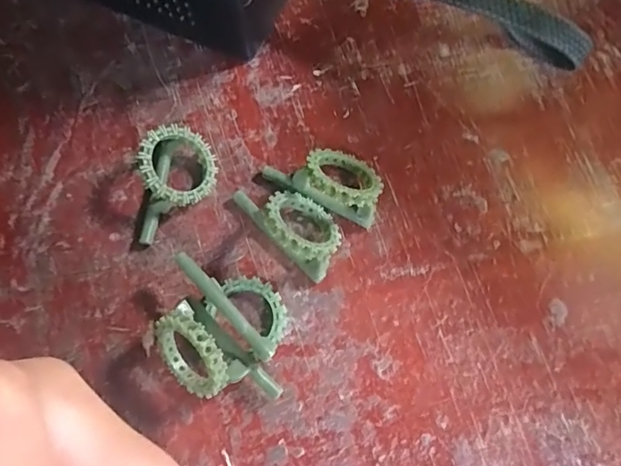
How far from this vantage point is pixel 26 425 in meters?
0.09

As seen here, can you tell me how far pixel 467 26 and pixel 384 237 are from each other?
0.09 meters

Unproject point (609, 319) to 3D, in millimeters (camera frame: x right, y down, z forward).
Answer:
(95, 28, 153)

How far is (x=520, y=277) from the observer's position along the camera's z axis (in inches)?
6.20

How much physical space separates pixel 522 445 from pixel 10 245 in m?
0.17

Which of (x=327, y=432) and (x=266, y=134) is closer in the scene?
(x=327, y=432)

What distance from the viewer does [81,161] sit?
17.0 cm

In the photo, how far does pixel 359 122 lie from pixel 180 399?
4.34 inches

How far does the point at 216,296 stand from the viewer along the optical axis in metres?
0.14

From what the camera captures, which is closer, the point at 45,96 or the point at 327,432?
the point at 327,432

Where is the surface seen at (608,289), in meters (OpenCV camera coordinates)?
(0.096, 0.018, 0.156)

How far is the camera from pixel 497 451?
143 mm

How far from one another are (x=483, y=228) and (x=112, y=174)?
12.9 centimetres

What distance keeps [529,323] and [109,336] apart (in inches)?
5.21

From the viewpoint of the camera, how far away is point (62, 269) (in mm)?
159

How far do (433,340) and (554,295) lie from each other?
0.138 ft

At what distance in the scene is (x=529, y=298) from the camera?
15.5 centimetres

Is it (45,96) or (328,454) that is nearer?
(328,454)

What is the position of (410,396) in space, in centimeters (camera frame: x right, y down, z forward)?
(3.0, 5.0, 14.7)

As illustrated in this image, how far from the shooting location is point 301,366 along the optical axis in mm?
149

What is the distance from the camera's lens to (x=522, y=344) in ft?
0.50
